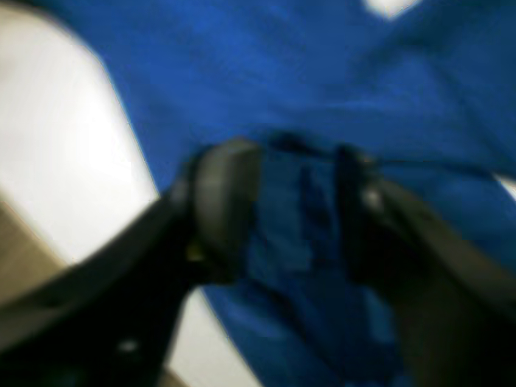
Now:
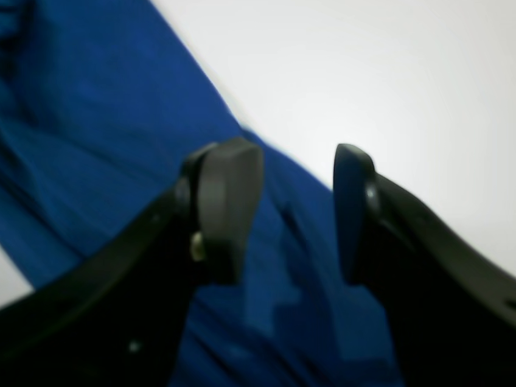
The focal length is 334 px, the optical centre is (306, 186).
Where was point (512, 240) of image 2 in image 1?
out of view
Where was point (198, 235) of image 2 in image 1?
on the gripper
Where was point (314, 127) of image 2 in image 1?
out of view
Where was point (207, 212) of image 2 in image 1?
on the gripper
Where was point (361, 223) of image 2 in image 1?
on the gripper
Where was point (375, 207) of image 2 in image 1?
on the gripper
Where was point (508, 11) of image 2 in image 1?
out of view
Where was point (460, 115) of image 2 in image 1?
out of view
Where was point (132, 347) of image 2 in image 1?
on the gripper
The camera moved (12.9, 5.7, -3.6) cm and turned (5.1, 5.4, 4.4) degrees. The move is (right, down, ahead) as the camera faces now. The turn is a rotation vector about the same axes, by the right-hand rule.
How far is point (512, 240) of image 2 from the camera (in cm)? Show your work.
Same point in image 1: out of view, so can't triangulate
Estimated depth ≈ 21.0 cm
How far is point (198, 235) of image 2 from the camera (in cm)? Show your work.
Same point in image 1: it moves with the camera, so can't triangulate
Estimated depth ≈ 8.5 cm
